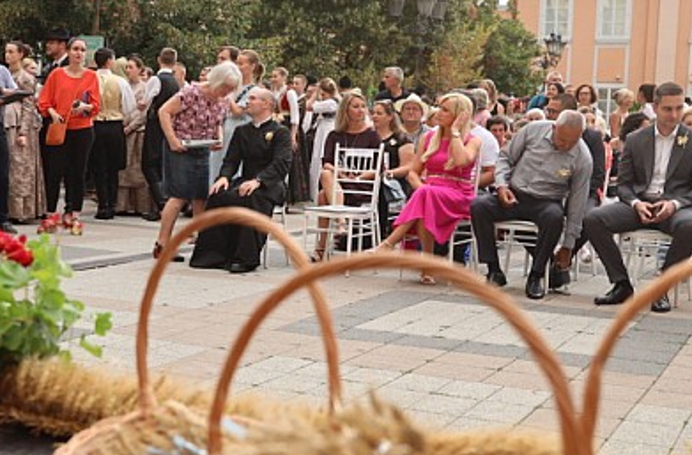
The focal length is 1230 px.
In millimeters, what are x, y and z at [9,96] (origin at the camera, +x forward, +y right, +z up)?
(11608, -3245, 1276)

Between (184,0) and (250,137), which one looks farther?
(184,0)

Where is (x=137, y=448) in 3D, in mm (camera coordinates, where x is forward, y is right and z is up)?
(2719, -467, -497)

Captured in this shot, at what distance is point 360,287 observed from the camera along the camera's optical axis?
9.66m

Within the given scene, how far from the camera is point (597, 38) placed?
4721cm

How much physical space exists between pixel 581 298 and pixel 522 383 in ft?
13.2

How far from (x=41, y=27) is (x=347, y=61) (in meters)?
12.0

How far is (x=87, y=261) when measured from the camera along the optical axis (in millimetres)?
9737

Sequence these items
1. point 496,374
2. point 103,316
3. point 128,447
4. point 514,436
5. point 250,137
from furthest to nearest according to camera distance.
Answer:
point 250,137 → point 496,374 → point 103,316 → point 514,436 → point 128,447

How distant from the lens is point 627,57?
47.2m

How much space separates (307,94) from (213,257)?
970cm

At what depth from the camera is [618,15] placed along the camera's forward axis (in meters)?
47.1

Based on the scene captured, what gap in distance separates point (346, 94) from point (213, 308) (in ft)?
15.2

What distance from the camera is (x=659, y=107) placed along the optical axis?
9955 millimetres

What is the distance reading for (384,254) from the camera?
2314mm

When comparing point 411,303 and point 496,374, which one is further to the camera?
point 411,303

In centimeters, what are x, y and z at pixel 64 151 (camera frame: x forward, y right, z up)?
(1335, -310, 85)

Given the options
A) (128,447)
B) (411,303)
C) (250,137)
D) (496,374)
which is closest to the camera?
(128,447)

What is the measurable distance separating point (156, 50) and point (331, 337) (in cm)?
1556

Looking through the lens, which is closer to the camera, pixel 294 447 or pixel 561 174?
pixel 294 447

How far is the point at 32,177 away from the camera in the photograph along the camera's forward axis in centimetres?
1305

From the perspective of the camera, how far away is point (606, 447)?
4848 mm

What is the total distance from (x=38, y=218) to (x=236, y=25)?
684 centimetres
